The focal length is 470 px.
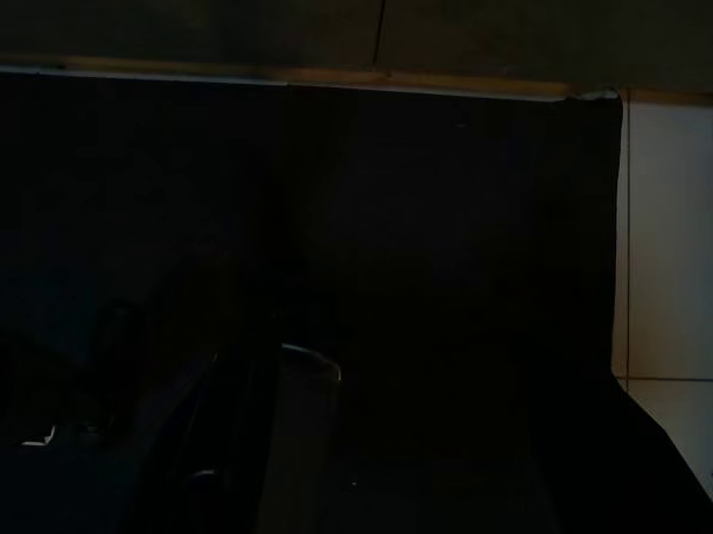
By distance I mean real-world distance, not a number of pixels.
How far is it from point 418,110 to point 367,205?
0.161 m

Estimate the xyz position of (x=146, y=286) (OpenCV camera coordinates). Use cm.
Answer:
(-29.8, 2.6, 66.3)

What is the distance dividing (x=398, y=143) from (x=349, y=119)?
0.262 ft

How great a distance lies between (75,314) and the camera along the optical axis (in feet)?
2.146

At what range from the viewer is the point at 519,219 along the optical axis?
0.689 metres

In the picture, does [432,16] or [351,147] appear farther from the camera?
[351,147]

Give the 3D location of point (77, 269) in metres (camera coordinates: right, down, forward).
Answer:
(-0.395, 0.003, 0.660)

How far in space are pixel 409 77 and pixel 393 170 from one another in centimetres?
12.9

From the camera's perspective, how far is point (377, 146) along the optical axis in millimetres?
680

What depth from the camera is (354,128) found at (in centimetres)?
67.9

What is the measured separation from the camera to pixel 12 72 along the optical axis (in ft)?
2.202

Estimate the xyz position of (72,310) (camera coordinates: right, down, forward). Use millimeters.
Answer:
(-398, 60, 655)

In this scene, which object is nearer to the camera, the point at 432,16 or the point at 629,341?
the point at 432,16

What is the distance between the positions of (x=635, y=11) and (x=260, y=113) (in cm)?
47.2

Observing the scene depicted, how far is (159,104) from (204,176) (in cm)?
12.5

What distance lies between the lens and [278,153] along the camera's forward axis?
67.6 centimetres

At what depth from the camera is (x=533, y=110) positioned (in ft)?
2.265

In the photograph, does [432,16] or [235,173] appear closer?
[432,16]

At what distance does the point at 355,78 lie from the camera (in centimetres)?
63.9

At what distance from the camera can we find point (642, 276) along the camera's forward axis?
69.9cm

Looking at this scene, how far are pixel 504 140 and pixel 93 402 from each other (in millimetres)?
680
